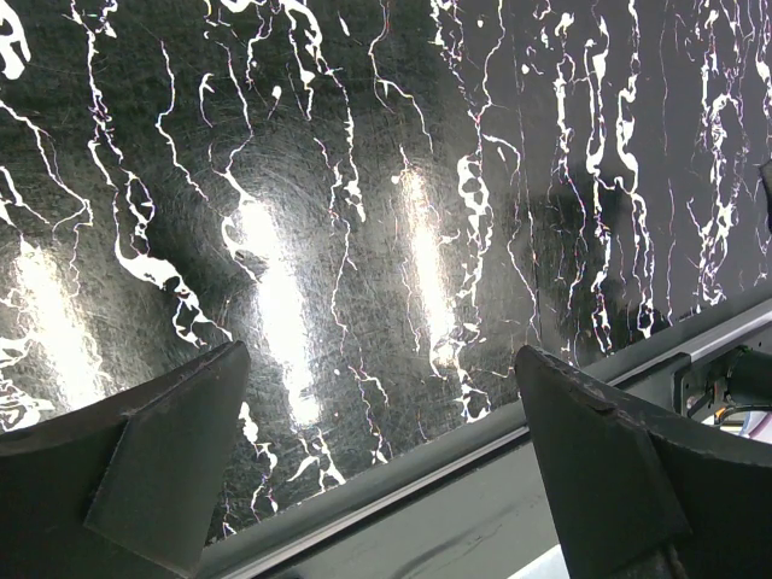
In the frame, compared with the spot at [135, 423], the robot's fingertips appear higher.
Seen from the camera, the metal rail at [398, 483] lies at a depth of 13.9 inches.
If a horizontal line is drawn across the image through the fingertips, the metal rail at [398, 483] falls below it.
